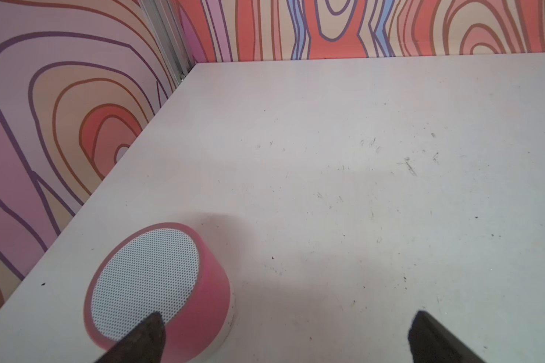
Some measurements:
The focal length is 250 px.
Compute the depth of the pink round speaker in camera coordinates.
0.127 metres

Do I correct left or right to get aligned with the pink round speaker?
Left

